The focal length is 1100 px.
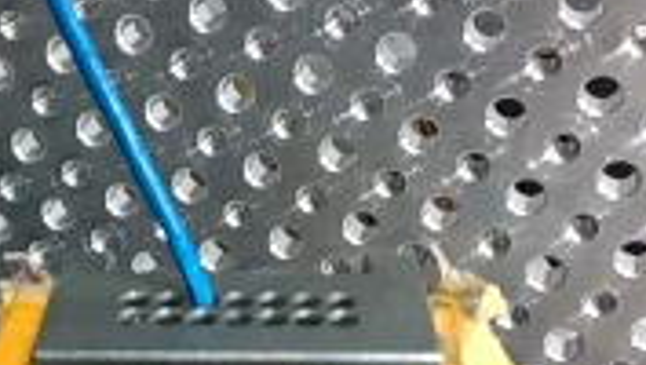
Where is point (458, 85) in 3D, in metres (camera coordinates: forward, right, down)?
(0.278, 0.033, -0.024)

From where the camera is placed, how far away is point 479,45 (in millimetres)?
270

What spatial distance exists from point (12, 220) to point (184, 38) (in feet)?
0.266

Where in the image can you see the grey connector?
(231, 330)

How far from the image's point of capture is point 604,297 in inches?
11.44

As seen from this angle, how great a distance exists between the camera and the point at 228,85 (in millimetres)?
291

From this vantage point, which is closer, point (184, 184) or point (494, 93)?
point (494, 93)

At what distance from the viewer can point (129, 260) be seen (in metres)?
0.315

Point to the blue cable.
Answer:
(93, 63)

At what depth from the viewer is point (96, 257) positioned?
31.7 cm

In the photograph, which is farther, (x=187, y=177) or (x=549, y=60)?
(x=187, y=177)

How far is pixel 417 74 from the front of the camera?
27.6 centimetres

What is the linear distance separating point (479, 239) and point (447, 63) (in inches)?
1.86

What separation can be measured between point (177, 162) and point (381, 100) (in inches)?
2.34

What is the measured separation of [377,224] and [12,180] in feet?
0.355

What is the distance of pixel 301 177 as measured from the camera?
293 millimetres

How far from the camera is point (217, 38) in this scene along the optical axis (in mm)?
284

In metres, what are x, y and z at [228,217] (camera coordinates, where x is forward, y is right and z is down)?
(0.303, -0.026, 0.010)
